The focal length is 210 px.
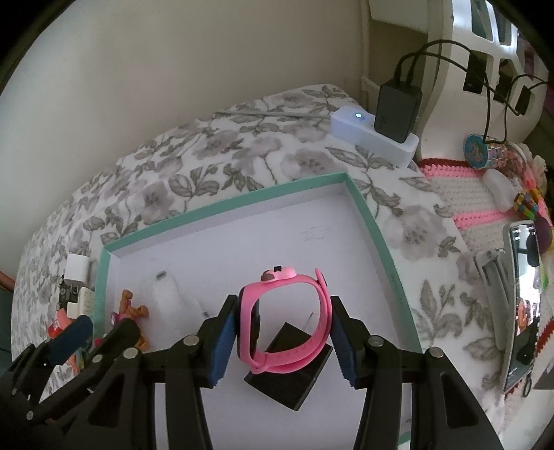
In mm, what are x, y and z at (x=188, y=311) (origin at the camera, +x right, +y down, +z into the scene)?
(-85, 62, 175)

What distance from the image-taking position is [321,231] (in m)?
0.19

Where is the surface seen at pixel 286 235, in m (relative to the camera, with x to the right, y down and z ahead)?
(0.005, -0.008, 0.194)

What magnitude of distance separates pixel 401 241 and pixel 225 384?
7.81 inches

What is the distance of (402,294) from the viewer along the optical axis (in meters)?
0.14

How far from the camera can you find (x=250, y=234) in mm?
200

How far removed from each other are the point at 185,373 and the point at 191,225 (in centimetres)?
16.7

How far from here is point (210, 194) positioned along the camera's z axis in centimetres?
23.9

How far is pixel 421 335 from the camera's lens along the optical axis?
13.6 cm

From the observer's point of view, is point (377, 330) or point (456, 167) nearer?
point (377, 330)

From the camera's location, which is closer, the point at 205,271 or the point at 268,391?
the point at 268,391

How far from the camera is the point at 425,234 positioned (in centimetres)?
17.4

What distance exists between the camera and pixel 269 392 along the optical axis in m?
0.11

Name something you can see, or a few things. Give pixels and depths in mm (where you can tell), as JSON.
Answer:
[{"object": "pink watch", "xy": [286, 320]}, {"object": "teal tray", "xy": [222, 204], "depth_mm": 190}, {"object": "black block", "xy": [289, 377], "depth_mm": 115}]

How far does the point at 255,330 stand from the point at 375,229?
120 mm

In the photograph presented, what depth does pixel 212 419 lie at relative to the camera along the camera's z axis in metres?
0.13

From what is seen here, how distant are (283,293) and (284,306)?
0.01 metres

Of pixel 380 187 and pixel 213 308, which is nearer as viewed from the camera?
pixel 213 308
